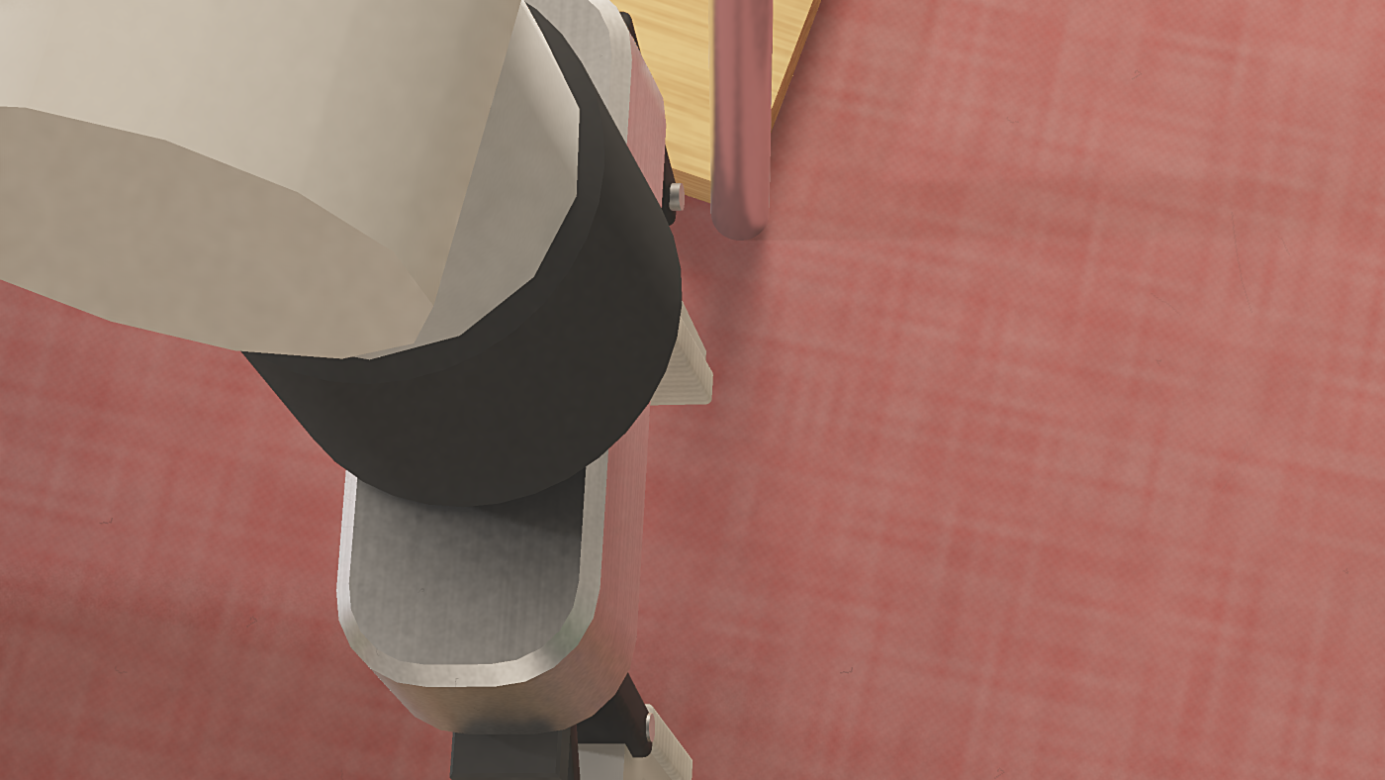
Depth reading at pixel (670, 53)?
The depth is 1.219 m.
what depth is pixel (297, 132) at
Approximately 0.531 m.
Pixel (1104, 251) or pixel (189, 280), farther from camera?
Looks like pixel (1104, 251).
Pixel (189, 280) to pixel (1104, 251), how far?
The distance is about 0.670 m.
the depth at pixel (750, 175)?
Close to 1.178 m.
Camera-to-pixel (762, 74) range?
It's about 1.120 m away.
